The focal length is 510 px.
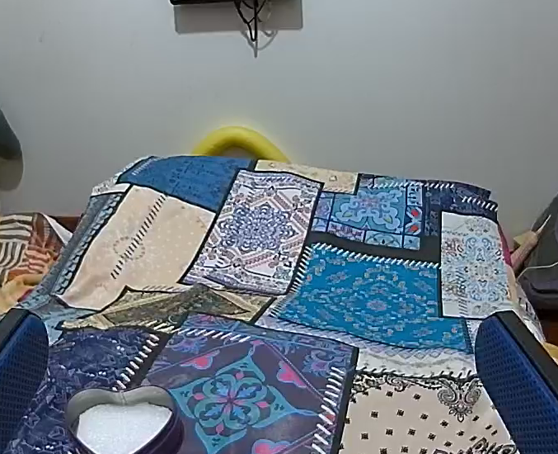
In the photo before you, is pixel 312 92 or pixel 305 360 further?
pixel 312 92

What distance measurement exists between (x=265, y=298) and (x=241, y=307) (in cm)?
5.8

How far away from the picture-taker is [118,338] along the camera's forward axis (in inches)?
21.24

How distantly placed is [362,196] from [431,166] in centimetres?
80.4

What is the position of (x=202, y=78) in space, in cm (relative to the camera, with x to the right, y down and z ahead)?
(-25.3, -48.7, 162.2)

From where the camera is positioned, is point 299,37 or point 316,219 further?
point 299,37

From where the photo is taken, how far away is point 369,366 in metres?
0.51

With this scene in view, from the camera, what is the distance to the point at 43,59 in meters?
1.65

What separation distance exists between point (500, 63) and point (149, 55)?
1.17 metres

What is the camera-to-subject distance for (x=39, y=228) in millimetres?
1184

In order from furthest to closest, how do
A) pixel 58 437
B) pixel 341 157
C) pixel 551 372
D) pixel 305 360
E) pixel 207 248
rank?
pixel 341 157
pixel 207 248
pixel 305 360
pixel 58 437
pixel 551 372

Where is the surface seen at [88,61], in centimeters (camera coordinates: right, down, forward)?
(-67.1, -57.3, 163.6)

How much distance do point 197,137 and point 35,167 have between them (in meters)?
0.69

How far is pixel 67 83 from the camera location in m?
1.68

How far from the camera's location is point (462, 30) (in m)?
1.45

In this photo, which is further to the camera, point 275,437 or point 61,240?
point 61,240

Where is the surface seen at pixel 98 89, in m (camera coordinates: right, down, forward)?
(-0.639, -0.478, 1.675)

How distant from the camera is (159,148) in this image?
5.708 ft

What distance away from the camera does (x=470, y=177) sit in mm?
1647

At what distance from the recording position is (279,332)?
578 millimetres

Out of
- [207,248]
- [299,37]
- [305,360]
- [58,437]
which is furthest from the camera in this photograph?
[299,37]

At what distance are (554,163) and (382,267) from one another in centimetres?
113.5

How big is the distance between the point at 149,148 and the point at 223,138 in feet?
0.92
